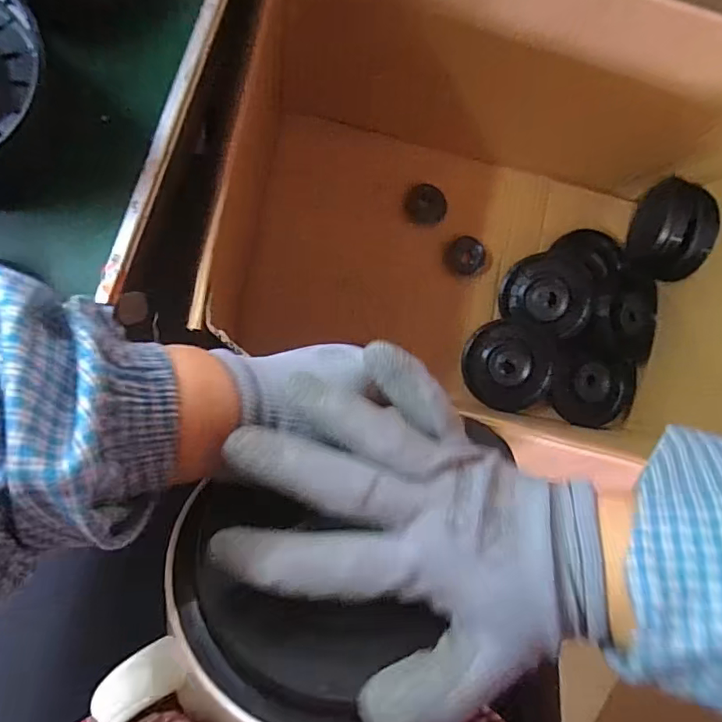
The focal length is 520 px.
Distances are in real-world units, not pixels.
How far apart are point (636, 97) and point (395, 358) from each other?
76.6 cm

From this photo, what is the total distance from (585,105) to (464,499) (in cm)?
80.7

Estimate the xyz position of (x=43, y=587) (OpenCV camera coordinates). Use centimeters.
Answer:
(-18.4, 13.1, 29.9)

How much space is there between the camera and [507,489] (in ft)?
0.749

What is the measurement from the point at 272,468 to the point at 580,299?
0.729 metres

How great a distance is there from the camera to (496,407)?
80.9cm

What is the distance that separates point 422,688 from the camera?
0.615 ft

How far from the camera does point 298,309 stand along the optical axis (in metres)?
0.808

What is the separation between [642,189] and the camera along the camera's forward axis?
83.0 centimetres

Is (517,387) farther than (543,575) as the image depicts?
Yes

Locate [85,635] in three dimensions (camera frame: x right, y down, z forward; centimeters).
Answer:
(-15.7, 15.6, 29.4)

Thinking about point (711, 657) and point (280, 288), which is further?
point (280, 288)

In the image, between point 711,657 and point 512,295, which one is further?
point 512,295

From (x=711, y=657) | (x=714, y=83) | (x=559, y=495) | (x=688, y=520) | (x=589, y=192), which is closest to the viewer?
(x=711, y=657)

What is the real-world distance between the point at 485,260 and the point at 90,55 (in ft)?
1.950

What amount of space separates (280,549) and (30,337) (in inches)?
4.39

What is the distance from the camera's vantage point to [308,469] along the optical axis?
0.200 meters

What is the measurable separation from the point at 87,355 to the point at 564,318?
76.2 cm

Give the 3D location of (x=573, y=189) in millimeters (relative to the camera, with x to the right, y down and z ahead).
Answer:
(349, -281, 850)

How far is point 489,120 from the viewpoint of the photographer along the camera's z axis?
85.8cm

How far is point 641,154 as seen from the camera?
80.2 cm

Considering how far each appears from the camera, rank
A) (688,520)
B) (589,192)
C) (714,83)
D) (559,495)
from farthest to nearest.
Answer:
1. (589,192)
2. (714,83)
3. (559,495)
4. (688,520)

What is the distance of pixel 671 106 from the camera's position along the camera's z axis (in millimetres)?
734
